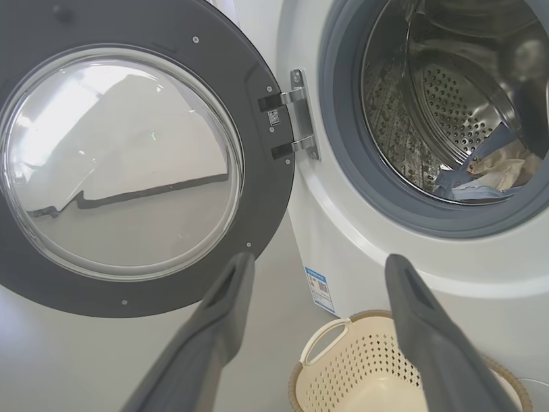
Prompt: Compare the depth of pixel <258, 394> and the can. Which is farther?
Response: not in this picture

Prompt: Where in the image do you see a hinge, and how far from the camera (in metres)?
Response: <300, 122>, 0.54 m

